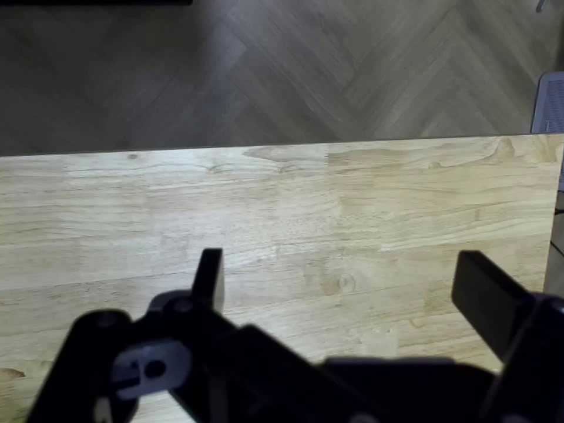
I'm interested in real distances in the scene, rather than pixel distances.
The vector from the spot at (292, 140) to the spot at (543, 37) has a length of 878 mm.
The vector from the spot at (220, 283) to the spot at (523, 326) has a length of 87 mm.
The vector from the spot at (63, 93) to the spot at (107, 137) has a length of 141 mm.
The spot at (107, 137) is at a depth of 1069 mm.
